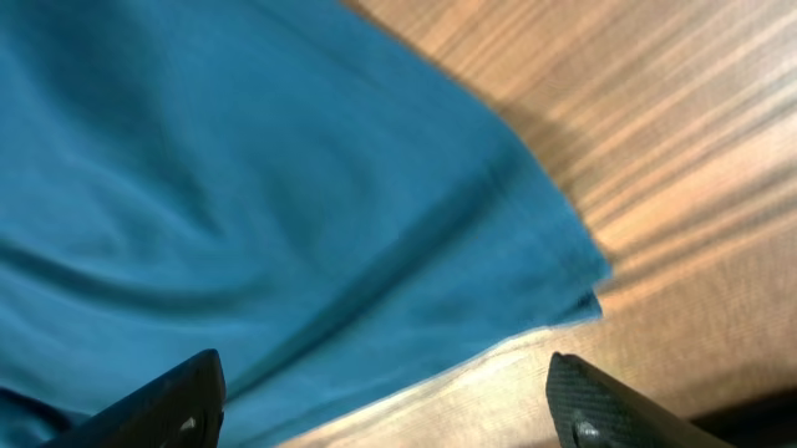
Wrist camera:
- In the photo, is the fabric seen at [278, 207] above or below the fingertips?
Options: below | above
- above
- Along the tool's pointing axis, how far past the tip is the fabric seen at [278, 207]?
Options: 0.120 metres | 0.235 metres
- 0.120 metres
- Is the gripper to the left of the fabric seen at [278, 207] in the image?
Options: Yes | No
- No
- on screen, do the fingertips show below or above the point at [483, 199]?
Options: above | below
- below
